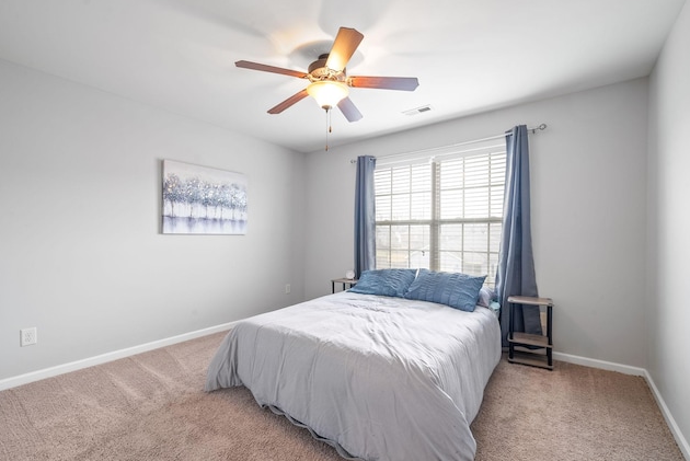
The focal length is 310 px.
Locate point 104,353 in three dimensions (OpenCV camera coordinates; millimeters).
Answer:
(-2258, 1153, 2938)

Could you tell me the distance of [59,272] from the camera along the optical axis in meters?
2.68

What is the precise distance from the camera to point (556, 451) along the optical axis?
1.76 m

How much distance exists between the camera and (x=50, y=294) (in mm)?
2633

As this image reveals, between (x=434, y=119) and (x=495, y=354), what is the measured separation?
99.9 inches

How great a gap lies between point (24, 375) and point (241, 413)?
1.91 meters

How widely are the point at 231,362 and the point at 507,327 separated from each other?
2617 millimetres

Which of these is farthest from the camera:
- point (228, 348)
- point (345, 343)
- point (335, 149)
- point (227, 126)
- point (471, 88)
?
point (335, 149)

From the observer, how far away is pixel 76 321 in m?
2.77

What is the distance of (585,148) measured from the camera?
9.54 ft

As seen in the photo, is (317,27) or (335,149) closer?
(317,27)

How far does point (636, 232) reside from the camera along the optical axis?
2.69 metres

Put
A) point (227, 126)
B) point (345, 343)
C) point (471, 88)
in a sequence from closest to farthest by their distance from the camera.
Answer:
point (345, 343) → point (471, 88) → point (227, 126)

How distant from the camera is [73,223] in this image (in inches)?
108

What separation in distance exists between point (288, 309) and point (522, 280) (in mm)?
2298

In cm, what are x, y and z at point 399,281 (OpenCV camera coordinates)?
(58, 55, 338)

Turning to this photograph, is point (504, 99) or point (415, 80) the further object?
point (504, 99)

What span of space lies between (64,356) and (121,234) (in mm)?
1131

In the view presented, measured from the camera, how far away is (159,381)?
2.57m

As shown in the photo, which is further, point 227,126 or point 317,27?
point 227,126

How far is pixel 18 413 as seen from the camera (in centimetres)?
209

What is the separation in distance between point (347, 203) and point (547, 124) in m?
2.50

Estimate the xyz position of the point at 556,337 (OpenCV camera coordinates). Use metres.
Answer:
(2.04, 1.03, 3.03)
